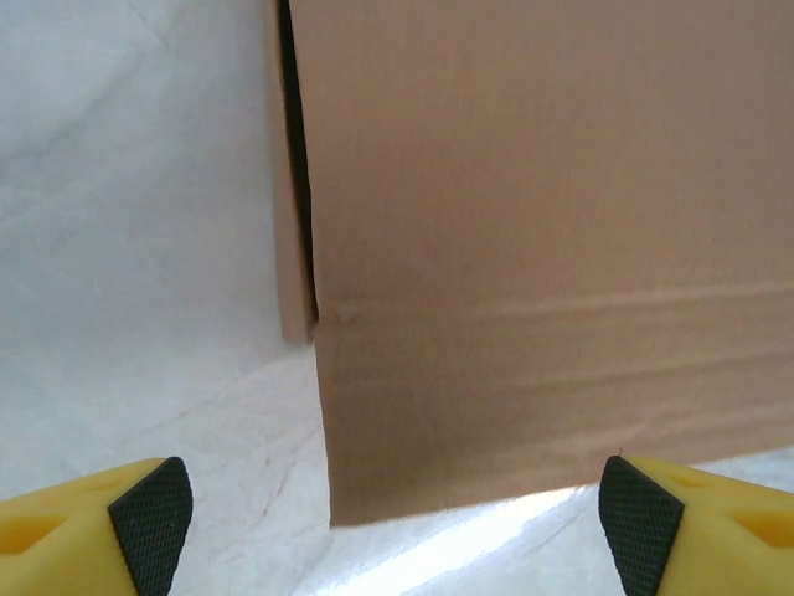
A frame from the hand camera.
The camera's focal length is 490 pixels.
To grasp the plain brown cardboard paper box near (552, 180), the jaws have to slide right.
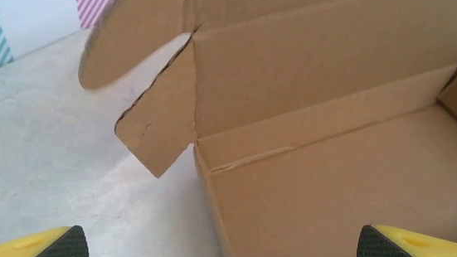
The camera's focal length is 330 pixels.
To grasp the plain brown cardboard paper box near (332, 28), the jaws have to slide right.
